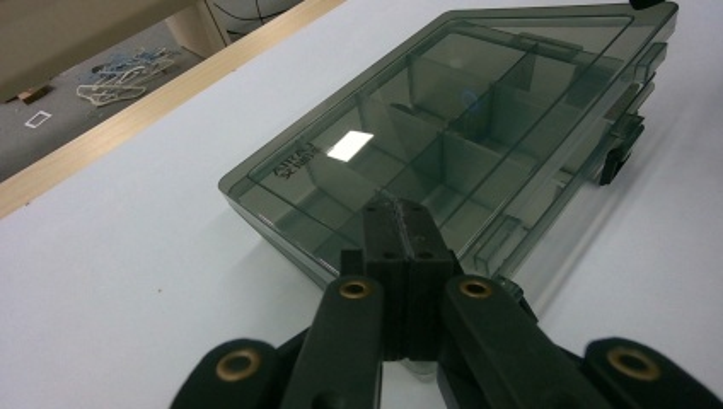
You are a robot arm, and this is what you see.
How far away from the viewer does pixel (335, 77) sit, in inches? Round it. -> It's roughly 12 in from the lens.
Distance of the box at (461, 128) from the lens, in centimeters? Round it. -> Maybe 20 cm.
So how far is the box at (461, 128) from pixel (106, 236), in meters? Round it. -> 0.24 m or so.
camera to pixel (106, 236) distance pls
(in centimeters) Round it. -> 24 cm or so.
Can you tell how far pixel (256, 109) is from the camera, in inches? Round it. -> Approximately 12 in.
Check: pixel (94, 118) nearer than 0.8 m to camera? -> No
